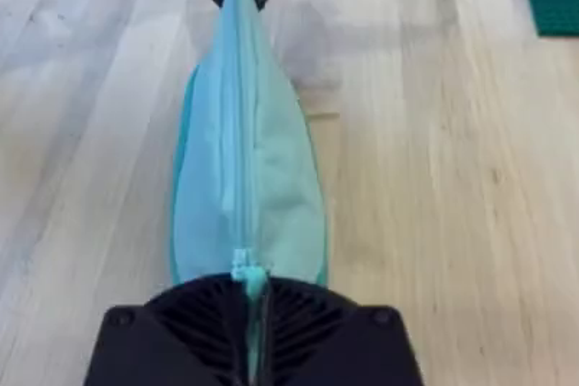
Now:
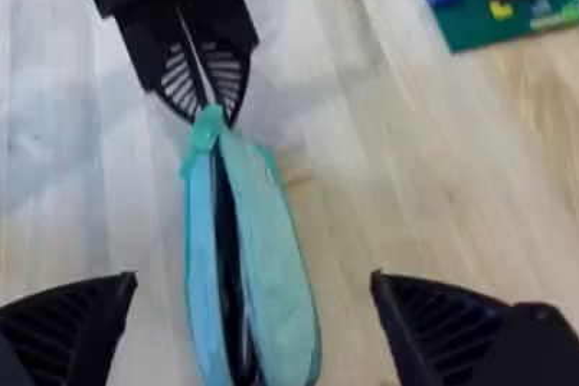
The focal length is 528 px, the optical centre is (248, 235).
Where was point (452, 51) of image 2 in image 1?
[540, 33]
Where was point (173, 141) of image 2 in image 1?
[196, 49]
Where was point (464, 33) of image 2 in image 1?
[559, 20]
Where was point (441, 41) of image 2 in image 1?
[529, 21]
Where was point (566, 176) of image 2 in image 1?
out of view
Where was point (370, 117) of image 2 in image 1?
[424, 75]
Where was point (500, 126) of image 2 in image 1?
[578, 117]
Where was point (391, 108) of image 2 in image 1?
[451, 72]
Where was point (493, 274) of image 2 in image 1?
[526, 270]
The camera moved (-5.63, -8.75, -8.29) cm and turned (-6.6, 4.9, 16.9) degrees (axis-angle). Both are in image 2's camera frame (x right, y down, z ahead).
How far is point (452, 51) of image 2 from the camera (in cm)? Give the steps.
Same point in image 1: (540, 33)
Lens distortion: small
Corrected for the turn = (540, 33) rotated by (6.6, -4.9, -16.9) degrees = (419, -103)
Shift in y = -103 - 51 = -154 px
Pixels from centre = -103 - 235 = -338 px
Depth = (focal length × move down - pixels from centre × move ahead) / shift = (528 × (-8.75) - (-338) × (-8.29)) / (-154) = (-4620 - 2802.02) / (-154) = -7422.02 / (-154) = 48.2 cm
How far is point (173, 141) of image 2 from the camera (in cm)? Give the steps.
Same point in image 1: (196, 49)
Lens distortion: small
Corrected for the turn = (196, 49) rotated by (6.6, -4.9, -16.9) degrees = (82, 6)
Shift in y = 6 - 141 = -135 px
Pixels from centre = 6 - 235 = -229 px
Depth = (focal length × move down - pixels from centre × move ahead) / shift = (528 × (-8.75) - (-229) × (-8.29)) / (-135) = (-4620 - 1898.41) / (-135) = -6518.41 / (-135) = 48.3 cm
